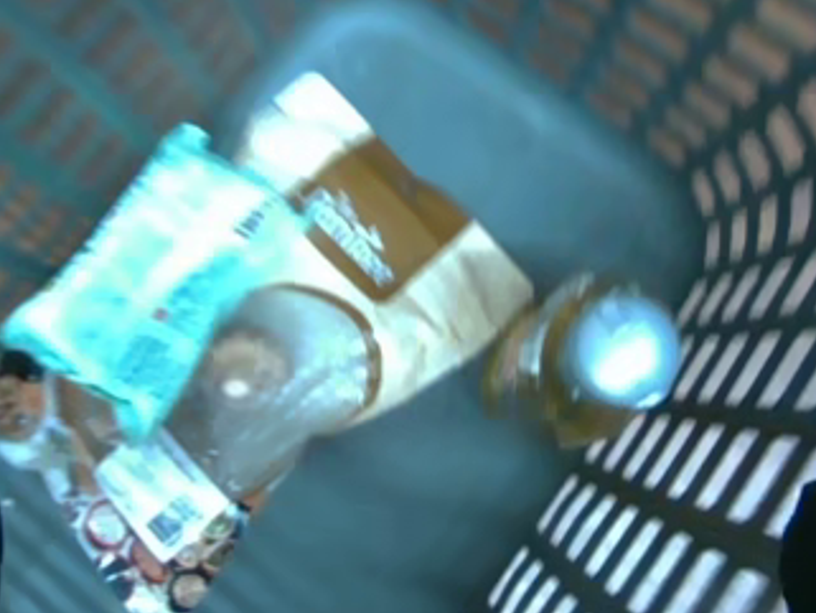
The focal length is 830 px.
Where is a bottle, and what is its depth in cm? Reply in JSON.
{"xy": [588, 352], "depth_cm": 22.8}
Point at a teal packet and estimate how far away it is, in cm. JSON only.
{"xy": [181, 253], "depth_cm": 35.5}
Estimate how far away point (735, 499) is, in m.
0.225
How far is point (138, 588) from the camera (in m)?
0.354
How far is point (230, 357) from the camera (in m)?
0.363
